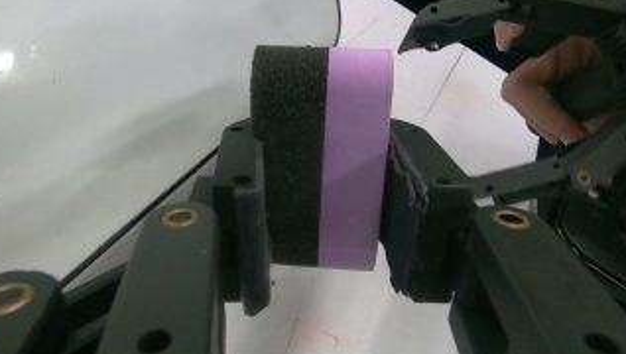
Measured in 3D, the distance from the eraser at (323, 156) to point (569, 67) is 184 millimetres.
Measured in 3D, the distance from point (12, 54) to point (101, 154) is 44 millimetres.
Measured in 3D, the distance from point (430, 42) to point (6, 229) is 177 millimetres.
